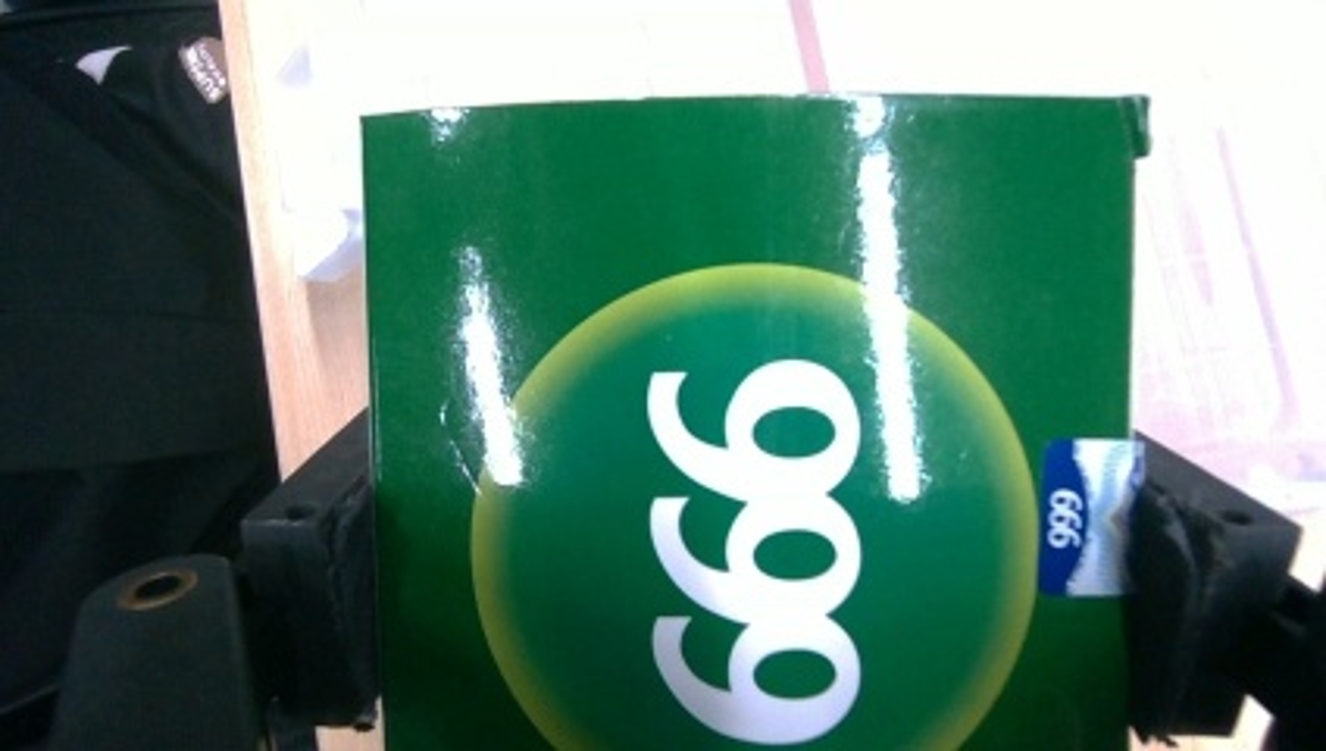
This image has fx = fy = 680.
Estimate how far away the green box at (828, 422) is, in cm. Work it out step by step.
Real size ≈ 7.7 cm
Edges: (374, 424), (1128, 421)
Size in pixels = √((1128 - 374)² + (424 - 421)²) = 754 px
Distance from the camera = focal length × real size / size in pixels = 680 × 7.7 / 754 = 6.9 cm
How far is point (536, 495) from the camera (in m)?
0.068
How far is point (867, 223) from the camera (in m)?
0.066
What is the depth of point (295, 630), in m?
0.066
